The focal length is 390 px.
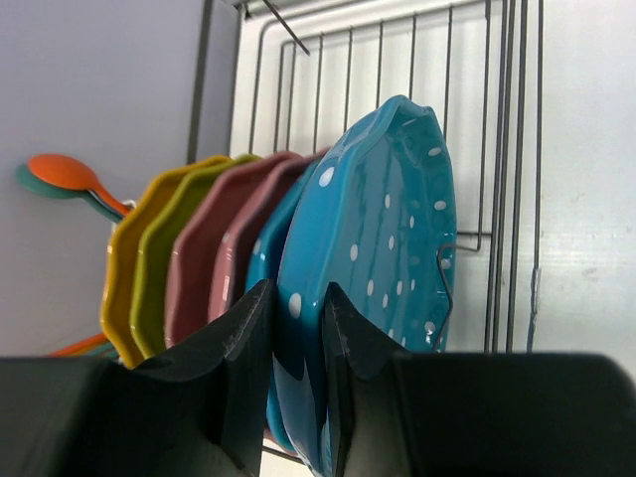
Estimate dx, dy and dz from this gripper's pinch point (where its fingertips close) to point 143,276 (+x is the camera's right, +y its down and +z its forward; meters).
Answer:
(-0.093, 0.002, 0.074)

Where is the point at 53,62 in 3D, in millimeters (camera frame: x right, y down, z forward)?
(-206, -144, 302)

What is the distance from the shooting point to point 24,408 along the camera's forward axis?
3.1cm

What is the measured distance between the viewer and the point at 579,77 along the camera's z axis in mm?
291

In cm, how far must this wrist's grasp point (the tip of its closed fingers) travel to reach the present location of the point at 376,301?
6.9

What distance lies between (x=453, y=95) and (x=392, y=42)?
0.274 ft

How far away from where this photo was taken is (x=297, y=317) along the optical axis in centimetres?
12.2

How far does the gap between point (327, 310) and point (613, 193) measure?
0.269 meters

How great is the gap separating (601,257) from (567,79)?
0.455ft

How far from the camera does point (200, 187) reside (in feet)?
0.820

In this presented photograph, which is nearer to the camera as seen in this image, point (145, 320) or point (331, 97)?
point (145, 320)

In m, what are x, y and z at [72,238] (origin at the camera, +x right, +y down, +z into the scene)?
(-0.202, -0.005, 0.321)

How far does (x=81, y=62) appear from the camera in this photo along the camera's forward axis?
1.058 ft

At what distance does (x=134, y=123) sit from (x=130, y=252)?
18.7 cm

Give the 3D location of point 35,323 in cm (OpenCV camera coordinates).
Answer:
(-21.7, 6.1, 29.8)

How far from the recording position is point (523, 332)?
0.294m

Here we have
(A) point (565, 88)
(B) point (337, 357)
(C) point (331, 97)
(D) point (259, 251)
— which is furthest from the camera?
(C) point (331, 97)

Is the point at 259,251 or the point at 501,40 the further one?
the point at 501,40

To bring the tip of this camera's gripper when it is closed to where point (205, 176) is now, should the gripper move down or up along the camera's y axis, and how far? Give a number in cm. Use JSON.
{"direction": "up", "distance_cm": 6.1}

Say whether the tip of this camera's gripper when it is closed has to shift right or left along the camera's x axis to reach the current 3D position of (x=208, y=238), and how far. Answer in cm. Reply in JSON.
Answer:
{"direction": "left", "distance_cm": 5.4}

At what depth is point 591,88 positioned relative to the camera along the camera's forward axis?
0.287m

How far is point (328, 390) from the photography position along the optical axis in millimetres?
120

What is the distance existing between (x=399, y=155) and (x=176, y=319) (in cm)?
15.2

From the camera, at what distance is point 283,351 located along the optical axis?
0.127m

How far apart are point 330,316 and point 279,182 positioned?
119mm

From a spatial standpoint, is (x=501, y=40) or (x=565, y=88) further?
(x=501, y=40)

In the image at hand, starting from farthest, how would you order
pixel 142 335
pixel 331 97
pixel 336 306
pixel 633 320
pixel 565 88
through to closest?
pixel 331 97
pixel 565 88
pixel 633 320
pixel 142 335
pixel 336 306
